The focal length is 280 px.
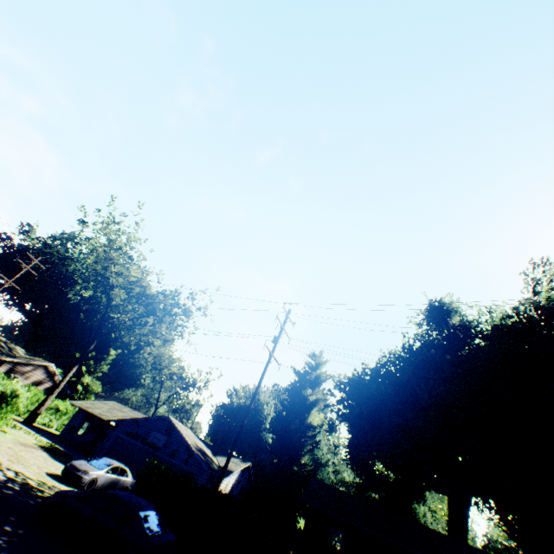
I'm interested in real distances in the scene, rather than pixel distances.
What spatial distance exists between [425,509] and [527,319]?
51073 millimetres

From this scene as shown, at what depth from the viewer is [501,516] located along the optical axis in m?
22.0

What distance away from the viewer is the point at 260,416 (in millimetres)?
54875

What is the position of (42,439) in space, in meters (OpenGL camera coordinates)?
(-21.93, -15.20, -25.94)

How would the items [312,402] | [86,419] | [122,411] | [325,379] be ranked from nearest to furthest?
1. [86,419]
2. [122,411]
3. [312,402]
4. [325,379]

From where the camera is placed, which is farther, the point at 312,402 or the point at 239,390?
the point at 239,390

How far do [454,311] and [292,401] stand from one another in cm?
2569

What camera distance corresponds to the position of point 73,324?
57.3 m

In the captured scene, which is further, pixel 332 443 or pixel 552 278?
pixel 332 443

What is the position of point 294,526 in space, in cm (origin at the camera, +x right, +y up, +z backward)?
(76, -1070, -1187)

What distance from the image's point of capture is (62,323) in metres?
56.8

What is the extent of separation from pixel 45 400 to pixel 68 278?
136 ft

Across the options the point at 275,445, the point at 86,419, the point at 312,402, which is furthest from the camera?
the point at 312,402

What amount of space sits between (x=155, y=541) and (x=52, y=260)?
230 feet

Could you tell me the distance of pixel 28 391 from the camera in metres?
20.7

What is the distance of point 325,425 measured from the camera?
7025cm

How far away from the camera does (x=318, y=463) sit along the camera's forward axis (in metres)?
65.8

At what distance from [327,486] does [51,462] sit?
23.6 m

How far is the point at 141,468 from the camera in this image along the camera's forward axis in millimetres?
23297

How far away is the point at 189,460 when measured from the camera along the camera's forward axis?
23.1 metres

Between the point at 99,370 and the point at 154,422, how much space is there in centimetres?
4290

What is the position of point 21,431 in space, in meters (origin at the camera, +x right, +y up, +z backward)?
(-22.67, -13.69, -24.55)

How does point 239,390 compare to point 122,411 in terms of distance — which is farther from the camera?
point 239,390
